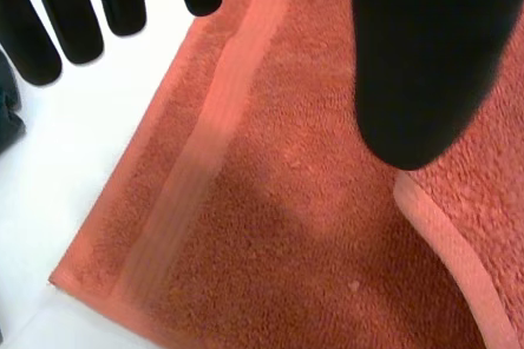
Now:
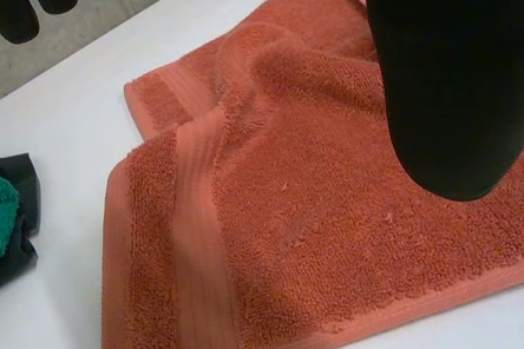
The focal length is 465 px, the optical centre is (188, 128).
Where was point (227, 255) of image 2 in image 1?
[187, 91]
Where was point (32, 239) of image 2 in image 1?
[17, 112]
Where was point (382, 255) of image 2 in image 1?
[311, 68]
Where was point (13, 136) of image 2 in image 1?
out of view
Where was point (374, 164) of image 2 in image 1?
out of view
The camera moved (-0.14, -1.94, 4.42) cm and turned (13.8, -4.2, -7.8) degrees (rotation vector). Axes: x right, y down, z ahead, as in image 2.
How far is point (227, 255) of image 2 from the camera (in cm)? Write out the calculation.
Same point in image 1: (187, 91)
Lens distortion: small
Without the rotation = (187, 91) rotated by (-13.8, 4.2, 7.8) degrees = (219, 206)
Shift in y = 206 - 255 = -49 px
Pixels from centre = 206 - 128 = 78 px
Depth = (focal length * move down - pixels from centre * move ahead) / shift = (465 * (-1.94) - 78 * 4.42) / (-49) = (-902.1 - 344.76) / (-49) = -1246.86 / (-49) = 25.4 cm
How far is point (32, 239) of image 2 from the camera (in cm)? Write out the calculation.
Same point in image 1: (17, 112)
Lens distortion: small
Without the rotation = (17, 112) rotated by (-13.8, 4.2, 7.8) degrees = (49, 203)
Shift in y = 203 - 239 = -36 px
Pixels from centre = 203 - 128 = 75 px
Depth = (focal length * move down - pixels from centre * move ahead) / shift = (465 * (-1.94) - 75 * 4.42) / (-36) = (-902.1 - 331.5) / (-36) = -1233.6 / (-36) = 34.3 cm
